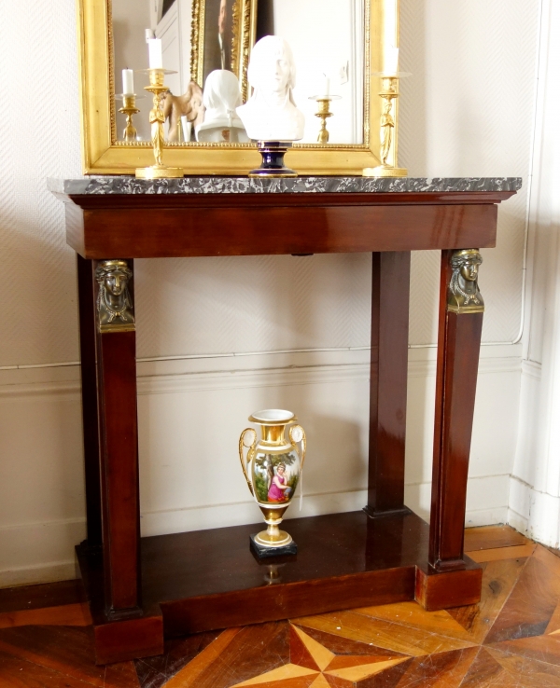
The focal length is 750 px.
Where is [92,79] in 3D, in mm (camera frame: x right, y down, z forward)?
(-447, -631, 1794)

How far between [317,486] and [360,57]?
1.21 m

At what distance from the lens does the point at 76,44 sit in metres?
1.83

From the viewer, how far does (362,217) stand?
5.28 ft

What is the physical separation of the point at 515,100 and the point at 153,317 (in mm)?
1239

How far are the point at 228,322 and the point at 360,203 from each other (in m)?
0.62

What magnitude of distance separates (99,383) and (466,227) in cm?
87

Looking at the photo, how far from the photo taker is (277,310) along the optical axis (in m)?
2.11

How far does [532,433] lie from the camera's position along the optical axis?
233cm

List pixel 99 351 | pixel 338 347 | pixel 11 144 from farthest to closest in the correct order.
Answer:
pixel 338 347, pixel 11 144, pixel 99 351

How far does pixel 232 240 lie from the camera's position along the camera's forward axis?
5.05 feet

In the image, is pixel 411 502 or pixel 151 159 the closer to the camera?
pixel 151 159

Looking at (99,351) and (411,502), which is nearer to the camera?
(99,351)

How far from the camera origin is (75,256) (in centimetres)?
192

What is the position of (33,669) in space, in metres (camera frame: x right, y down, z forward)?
(-0.54, 0.72, 1.65)

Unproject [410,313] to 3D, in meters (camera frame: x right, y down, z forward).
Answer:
(0.39, -0.09, 2.25)

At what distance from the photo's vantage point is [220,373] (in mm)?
2088

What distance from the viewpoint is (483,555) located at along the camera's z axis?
7.16ft

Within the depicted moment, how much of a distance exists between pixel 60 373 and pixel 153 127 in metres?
0.70

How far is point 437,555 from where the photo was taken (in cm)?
186

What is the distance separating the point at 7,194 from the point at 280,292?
755 millimetres

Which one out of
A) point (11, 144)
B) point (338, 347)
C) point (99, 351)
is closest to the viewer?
point (99, 351)

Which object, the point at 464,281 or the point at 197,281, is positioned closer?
the point at 464,281
